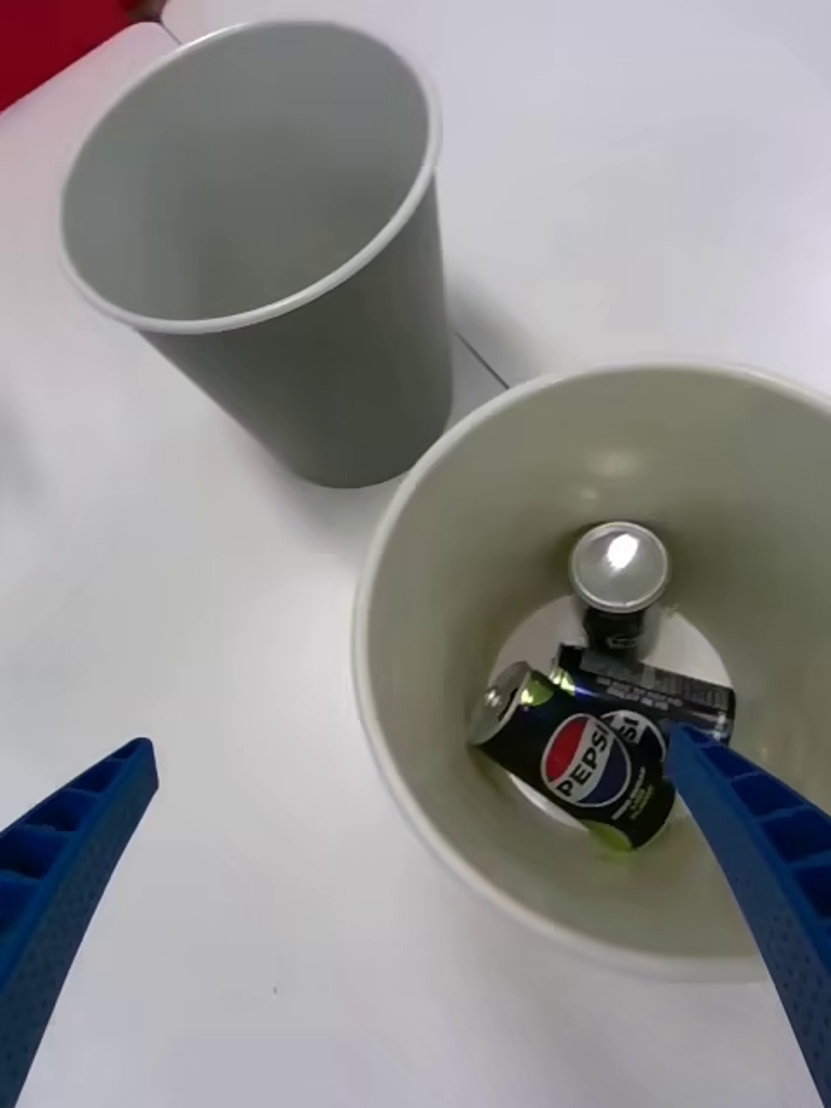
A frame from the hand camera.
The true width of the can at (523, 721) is 49mm.
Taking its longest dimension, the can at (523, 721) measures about 116mm.
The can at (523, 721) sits 361mm from the camera.
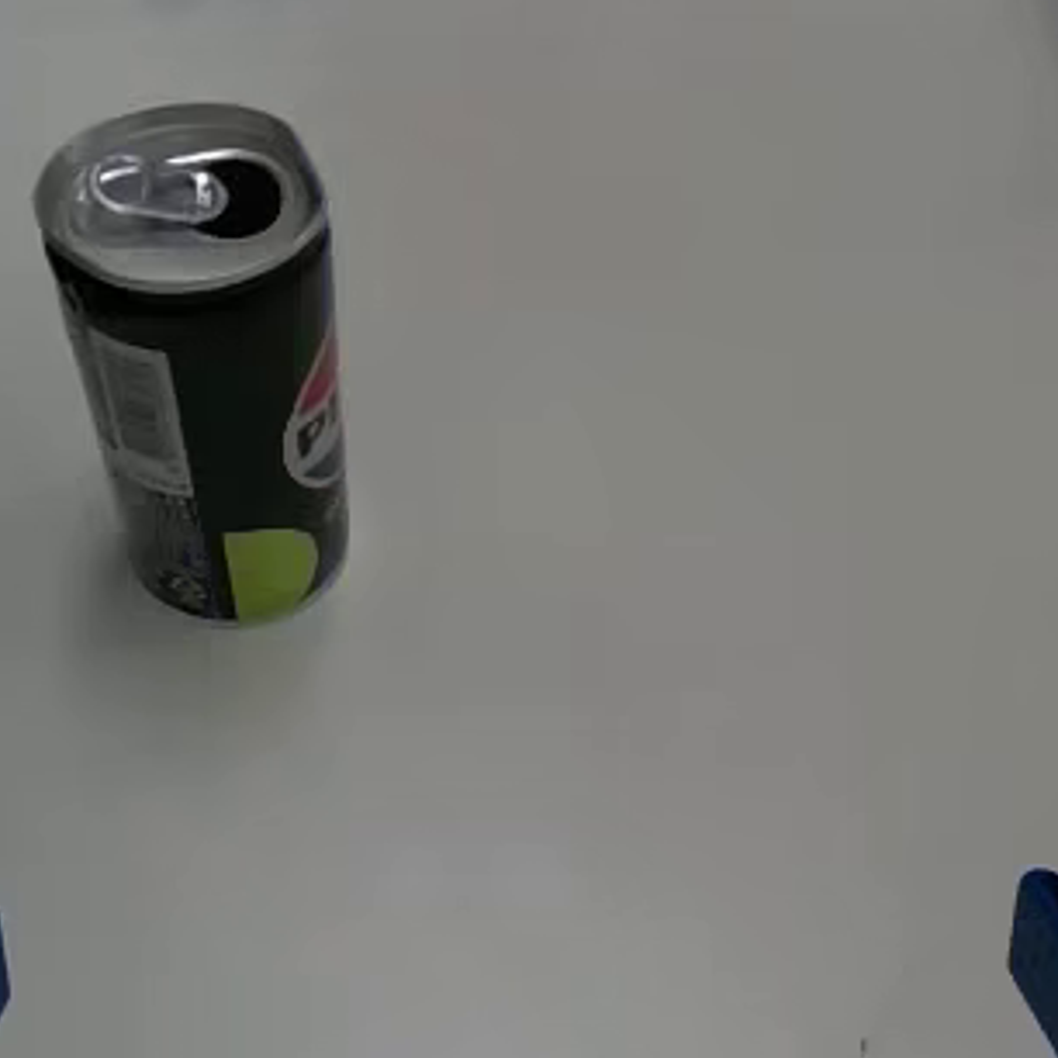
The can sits 230mm from the camera.
